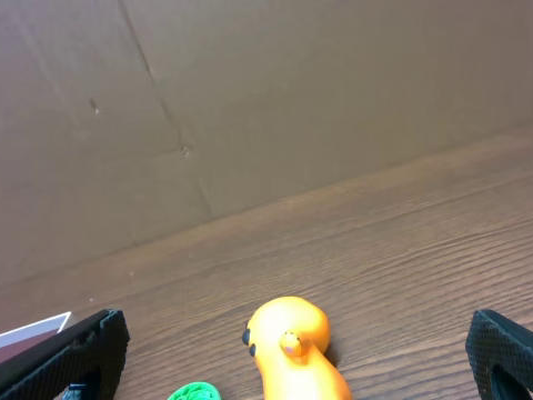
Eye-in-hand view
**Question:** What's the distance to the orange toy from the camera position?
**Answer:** 24.6 centimetres

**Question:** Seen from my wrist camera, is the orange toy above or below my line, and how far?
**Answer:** down by 11.6 centimetres

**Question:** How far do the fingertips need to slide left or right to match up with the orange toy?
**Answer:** left by 0.4 centimetres

